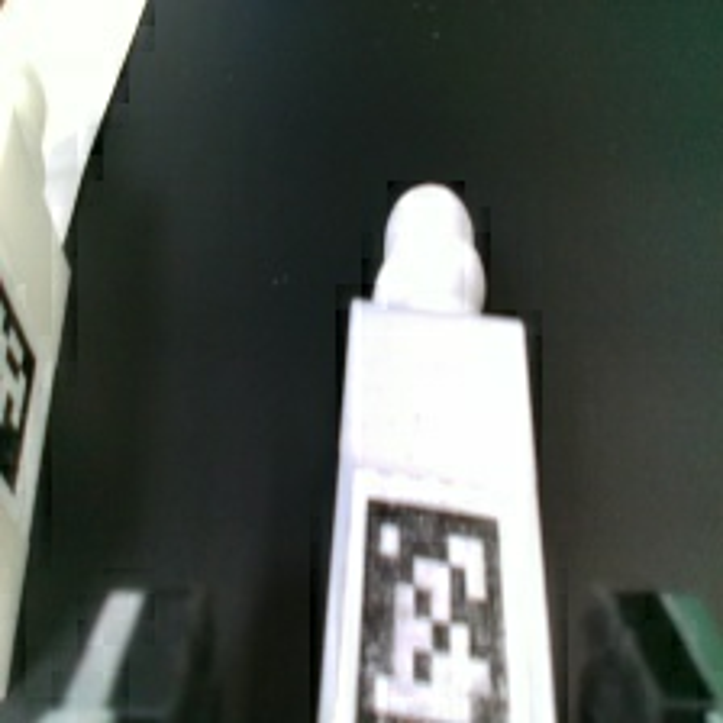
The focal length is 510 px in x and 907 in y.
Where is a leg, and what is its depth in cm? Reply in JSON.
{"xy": [437, 485], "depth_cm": 7.5}
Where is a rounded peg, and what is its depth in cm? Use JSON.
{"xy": [437, 234], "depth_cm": 10.1}
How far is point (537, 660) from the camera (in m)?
0.066
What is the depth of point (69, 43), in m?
0.170
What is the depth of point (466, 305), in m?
0.098
